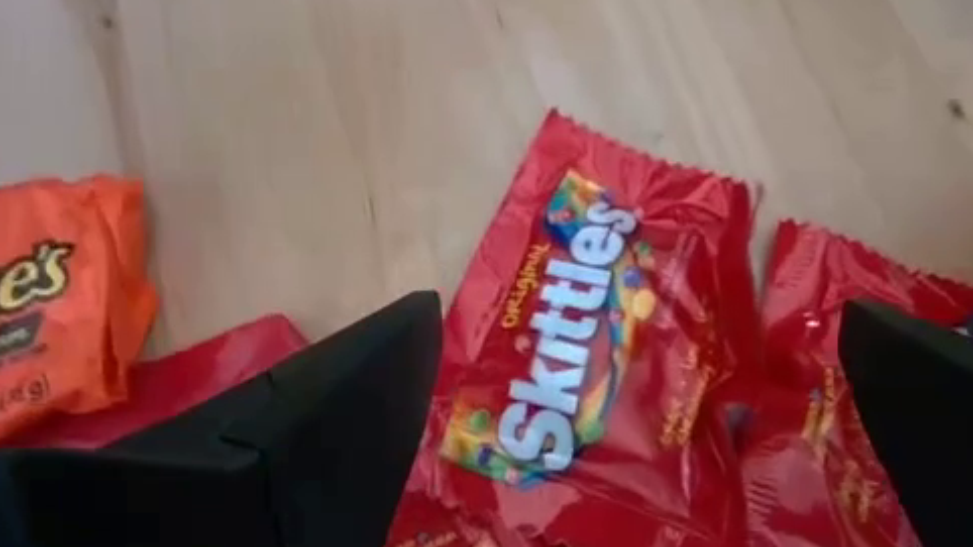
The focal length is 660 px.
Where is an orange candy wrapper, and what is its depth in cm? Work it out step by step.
Location: (43, 289)
Edges: (45, 180), (45, 414)
Size in the image = 414 - 180 = 234 px
True size ≈ 4.6 cm
Depth = focal length * true size / size in the image = 660 * 4.6 / 234 = 13.0 cm
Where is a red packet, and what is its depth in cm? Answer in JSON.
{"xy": [604, 325], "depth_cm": 12.9}
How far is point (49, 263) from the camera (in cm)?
12.9
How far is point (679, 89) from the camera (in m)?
0.16
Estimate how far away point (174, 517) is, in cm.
4.6
